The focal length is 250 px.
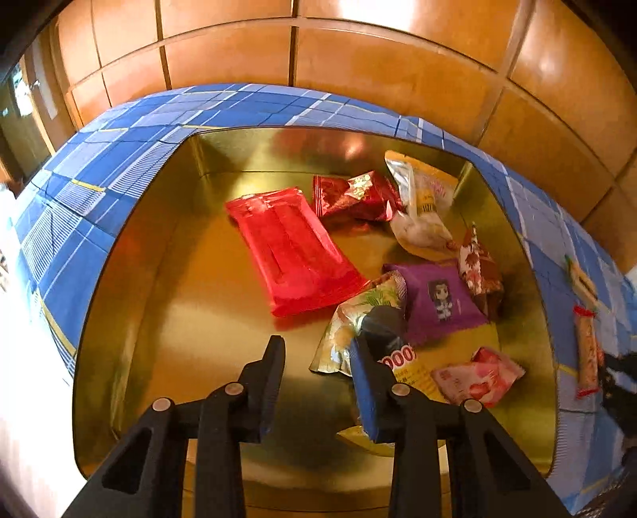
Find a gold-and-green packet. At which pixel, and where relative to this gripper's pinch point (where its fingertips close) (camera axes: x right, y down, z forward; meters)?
(358, 318), offset (0.022, -0.013, -0.004)

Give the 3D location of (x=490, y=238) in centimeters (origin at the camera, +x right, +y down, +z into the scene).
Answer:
(14.8, -3.4, 16.8)

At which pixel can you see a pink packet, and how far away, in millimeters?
(477, 377), 111 millimeters

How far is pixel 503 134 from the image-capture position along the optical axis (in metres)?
0.303

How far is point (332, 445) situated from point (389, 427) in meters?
0.077

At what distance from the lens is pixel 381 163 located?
0.205 meters

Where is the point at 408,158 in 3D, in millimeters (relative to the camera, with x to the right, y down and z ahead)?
(75, -97, 172)

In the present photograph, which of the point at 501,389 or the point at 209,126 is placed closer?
the point at 501,389

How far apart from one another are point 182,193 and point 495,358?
27.0cm

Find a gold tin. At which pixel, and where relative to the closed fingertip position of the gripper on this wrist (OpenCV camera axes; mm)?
(131, 303), offset (-126, -17, 1)

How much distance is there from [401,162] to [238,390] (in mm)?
184

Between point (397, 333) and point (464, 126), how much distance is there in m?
0.449

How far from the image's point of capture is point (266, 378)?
0.080 m

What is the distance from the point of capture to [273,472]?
106 millimetres

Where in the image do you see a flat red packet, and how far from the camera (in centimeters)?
(292, 250), 15.3 centimeters

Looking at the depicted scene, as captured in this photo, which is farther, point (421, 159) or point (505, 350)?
point (421, 159)

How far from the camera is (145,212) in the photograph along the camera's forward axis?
13.8 cm

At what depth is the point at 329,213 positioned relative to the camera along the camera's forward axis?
18.1 centimetres

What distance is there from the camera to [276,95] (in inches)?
13.28

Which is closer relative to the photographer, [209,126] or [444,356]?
[444,356]

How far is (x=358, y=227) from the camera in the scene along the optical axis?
0.195 m

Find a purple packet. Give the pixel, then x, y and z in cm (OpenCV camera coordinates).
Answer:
[437, 298], at (7.3, 1.3, 13.5)
